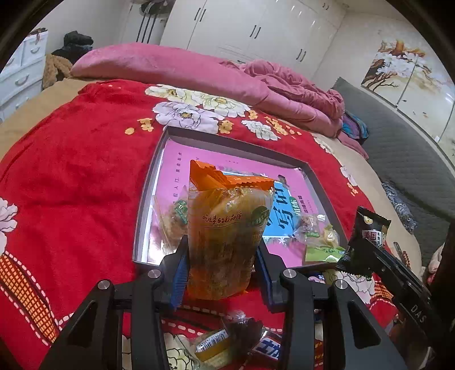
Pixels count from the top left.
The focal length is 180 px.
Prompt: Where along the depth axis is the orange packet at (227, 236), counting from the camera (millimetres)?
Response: Approximately 87 millimetres.

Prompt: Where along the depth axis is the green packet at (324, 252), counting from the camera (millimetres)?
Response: Approximately 209 millimetres.

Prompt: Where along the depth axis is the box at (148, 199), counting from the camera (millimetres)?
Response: Approximately 191 millimetres.

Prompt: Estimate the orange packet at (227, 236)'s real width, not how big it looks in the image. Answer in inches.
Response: About 1.6 inches across.

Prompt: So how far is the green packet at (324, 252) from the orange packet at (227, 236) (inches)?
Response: It's about 7.7 inches.

